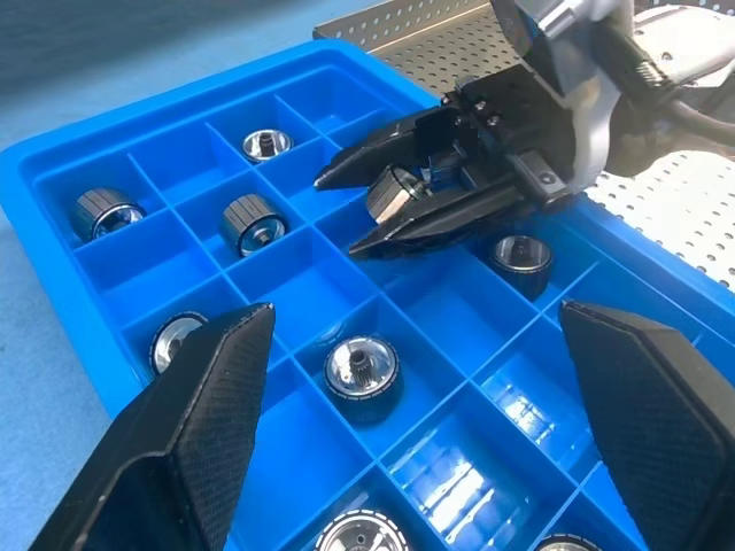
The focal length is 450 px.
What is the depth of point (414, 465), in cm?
19.5
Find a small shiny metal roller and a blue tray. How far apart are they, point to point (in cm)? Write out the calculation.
Small shiny metal roller: at (103, 211), depth ≈ 24.1 cm
Blue tray: at (484, 462), depth ≈ 19.7 cm
Offset across the image ≈ 22.7 cm
Depth offset = 24.1 − 19.7 = 4.4 cm
Straight-line distance = √(offset across the image² + depth offset²) = √(22.7² + 4.4²) = 23.1 cm
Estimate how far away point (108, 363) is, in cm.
17.0
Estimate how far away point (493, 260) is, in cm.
24.1
